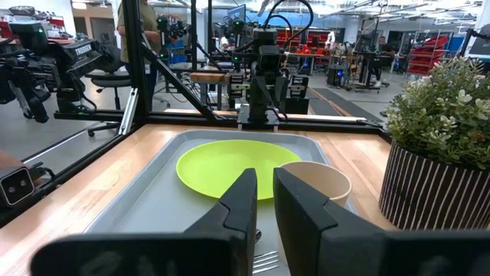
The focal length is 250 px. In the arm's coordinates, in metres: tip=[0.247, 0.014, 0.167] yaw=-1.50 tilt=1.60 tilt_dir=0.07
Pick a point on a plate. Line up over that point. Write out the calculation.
Plate: at (211, 165)
Going straight down, the gripper lands: below the image
Gap right in the image ~ -0.072 m
Gap up in the image ~ 0.370 m
Image right, in the arm's axes = (cos(yaw), sin(yaw)) = (cos(-1.50), sin(-1.50)) = (0.071, -0.997)
Image up, in the arm's axes = (-sin(yaw), cos(yaw)) = (0.997, 0.071)
Move = gap right * image right + gap up * image up = -0.072 * (0.071, -0.997) + 0.370 * (0.997, 0.071) = (0.364, 0.098) m
New position = tip + move = (0.247, 0.014) + (0.364, 0.098) = (0.611, 0.112) m
Distance to move = sqrt(0.364**2 + 0.098**2) = 0.377 m
Lined up already (within 0.02 m)? 0.377 >= 0.02, so no
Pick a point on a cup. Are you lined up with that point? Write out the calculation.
Cup: at (320, 175)
Going straight down, the gripper lands: below the image
Gap right in the image ~ 0.078 m
Gap up in the image ~ 0.157 m
Image right, in the arm's axes = (cos(yaw), sin(yaw)) = (cos(-1.50), sin(-1.50)) = (0.071, -0.997)
Image up, in the arm's axes = (-sin(yaw), cos(yaw)) = (0.997, 0.071)
Move = gap right * image right + gap up * image up = 0.078 * (0.071, -0.997) + 0.157 * (0.997, 0.071) = (0.162, -0.067) m
New position = tip + move = (0.247, 0.014) + (0.162, -0.067) = (0.409, -0.053) m
Distance to move = sqrt(0.162**2 + (-0.067)**2) = 0.175 m
Lined up (within 0.02 m)? 0.175 >= 0.02, so no
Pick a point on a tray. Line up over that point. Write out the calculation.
Tray: at (157, 205)
Going straight down, the gripper lands: below the image
Gap right in the image ~ -0.138 m
Gap up in the image ~ 0.228 m
Image right, in the arm's axes = (cos(yaw), sin(yaw)) = (cos(-1.50), sin(-1.50)) = (0.071, -0.997)
Image up, in the arm's axes = (-sin(yaw), cos(yaw)) = (0.997, 0.071)
Move = gap right * image right + gap up * image up = -0.138 * (0.071, -0.997) + 0.228 * (0.997, 0.071) = (0.218, 0.154) m
New position = tip + move = (0.247, 0.014) + (0.218, 0.154) = (0.465, 0.168) m
Distance to move = sqrt(0.218**2 + 0.154**2) = 0.267 m
Lined up already (within 0.02 m)? 0.267 >= 0.02, so no
